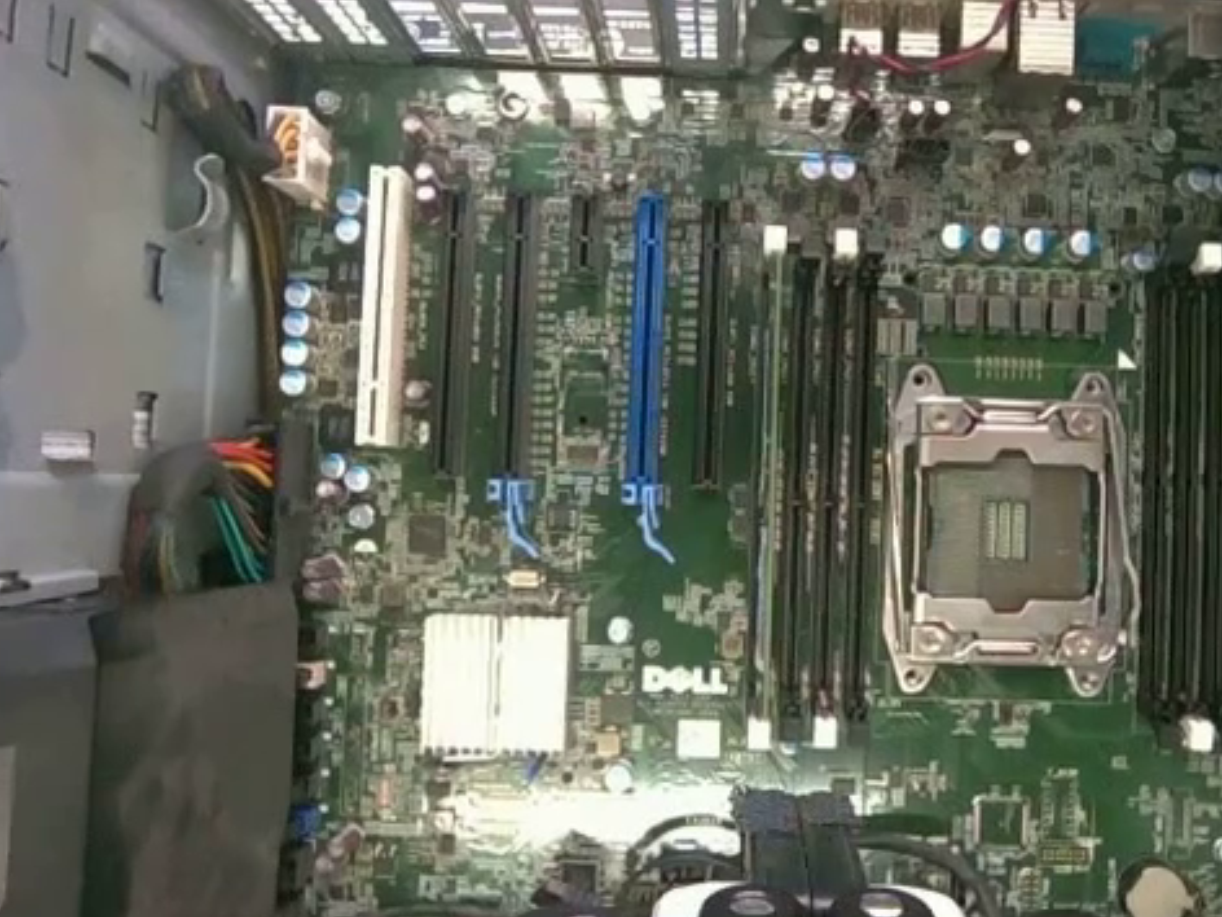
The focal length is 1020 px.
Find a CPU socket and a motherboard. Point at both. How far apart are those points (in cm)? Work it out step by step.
CPU socket: pixel (1008, 542), depth ≈ 32.6 cm
Motherboard: pixel (801, 431), depth ≈ 32.7 cm
Gap across the image ≈ 7.5 cm
Depth gap = 32.7 − 32.6 = 0.1 cm
Distance = √(gap across the image² + depth gap²) = √(7.5² + 0.1²) = 7.5 cm
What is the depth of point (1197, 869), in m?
0.327
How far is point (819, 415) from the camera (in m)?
0.328
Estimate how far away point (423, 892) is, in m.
0.320
